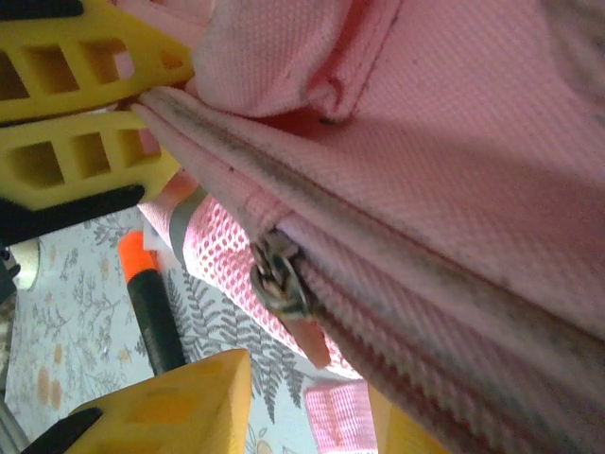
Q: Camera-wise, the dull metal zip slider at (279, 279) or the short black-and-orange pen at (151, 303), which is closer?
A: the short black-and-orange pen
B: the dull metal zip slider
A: B: the dull metal zip slider
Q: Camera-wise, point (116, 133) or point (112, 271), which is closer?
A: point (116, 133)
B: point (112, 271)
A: A: point (116, 133)
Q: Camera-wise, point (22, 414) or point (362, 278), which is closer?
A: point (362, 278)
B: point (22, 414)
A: A: point (362, 278)
